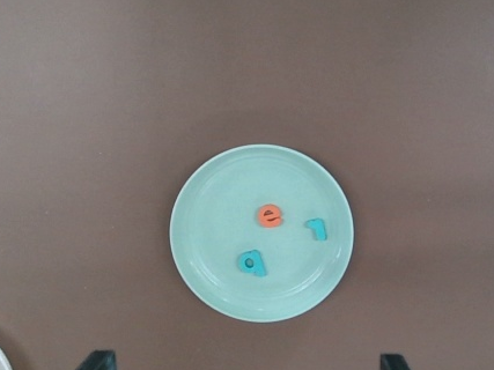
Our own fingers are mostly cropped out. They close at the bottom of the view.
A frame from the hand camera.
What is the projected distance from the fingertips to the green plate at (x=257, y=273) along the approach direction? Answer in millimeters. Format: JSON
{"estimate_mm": 347}
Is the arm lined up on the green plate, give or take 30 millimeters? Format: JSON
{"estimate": false}
